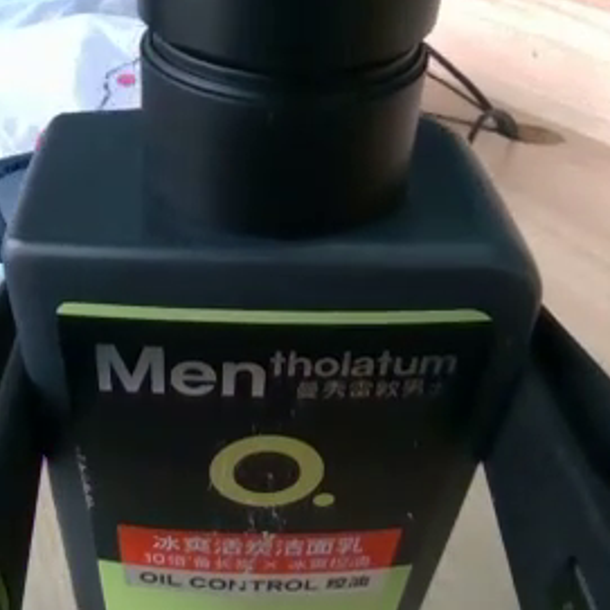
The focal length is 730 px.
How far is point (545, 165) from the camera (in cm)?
47.5
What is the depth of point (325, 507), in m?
0.11
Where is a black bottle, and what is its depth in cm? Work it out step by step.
Location: (275, 289)
Edges: (24, 196), (537, 315)
Apparent span = sqrt((537 - 24)^2 + (315 - 196)^2) = 527 px
True span: about 6.5 cm
Distance from the camera = focal length * true span / apparent span = 730 * 6.5 / 527 = 9.0 cm
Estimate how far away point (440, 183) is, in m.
0.10
